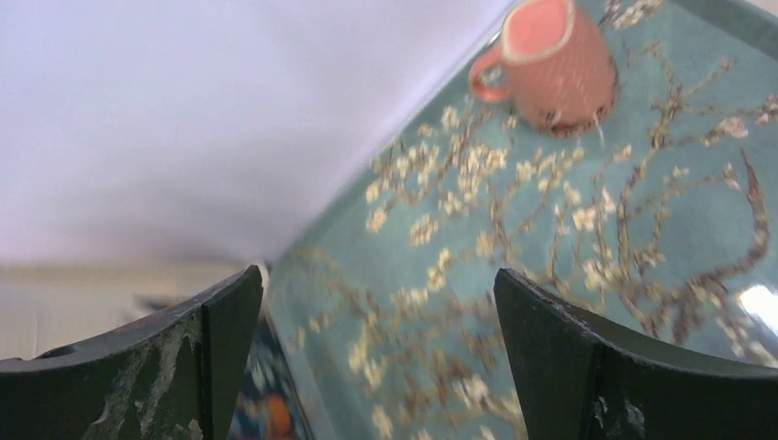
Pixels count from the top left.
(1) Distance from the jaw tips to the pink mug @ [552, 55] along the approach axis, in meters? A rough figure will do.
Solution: 0.14 m.
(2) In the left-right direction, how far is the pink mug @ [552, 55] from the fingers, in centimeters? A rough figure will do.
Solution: 10 cm right.
